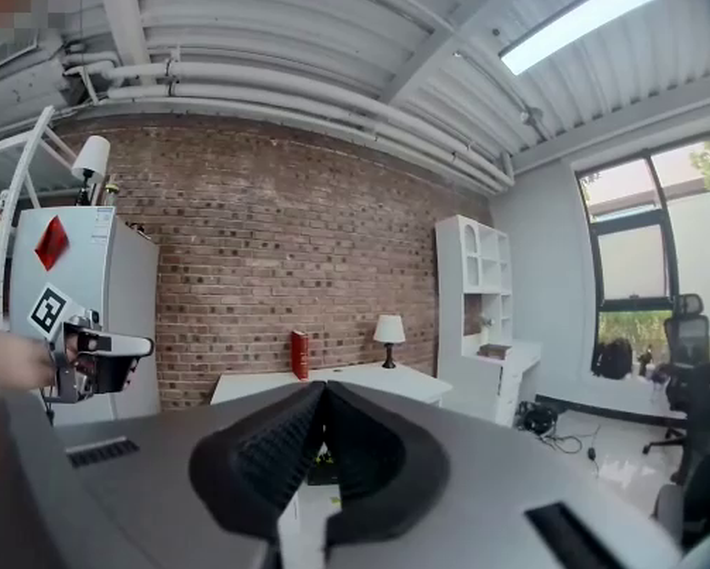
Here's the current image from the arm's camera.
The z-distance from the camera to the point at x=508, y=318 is 209.5 centimetres.
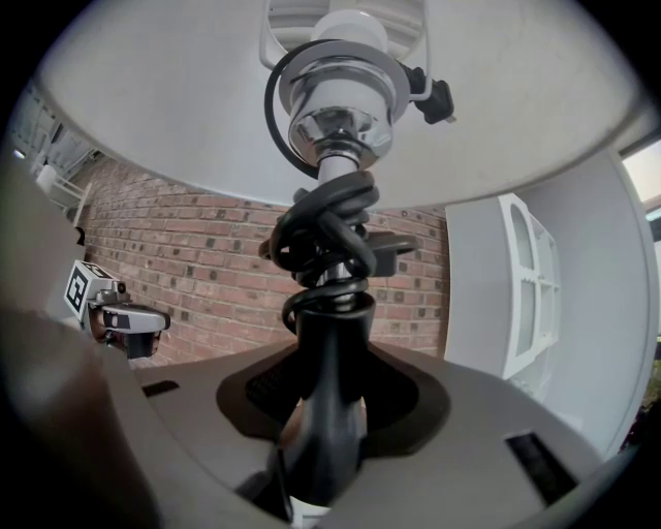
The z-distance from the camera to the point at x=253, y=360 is 6.1 centimetres.
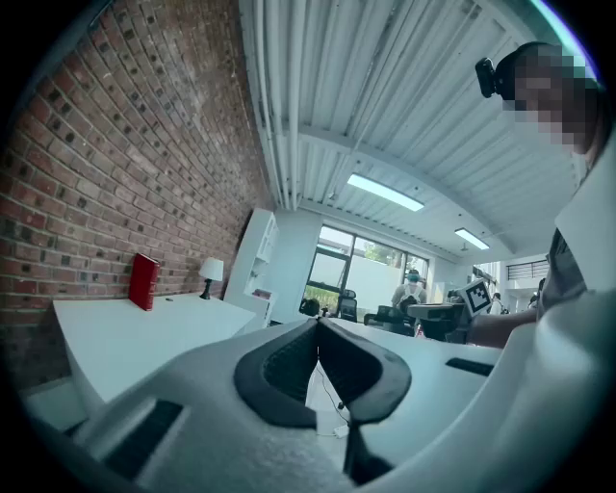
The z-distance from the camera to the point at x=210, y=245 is 125.1 centimetres.
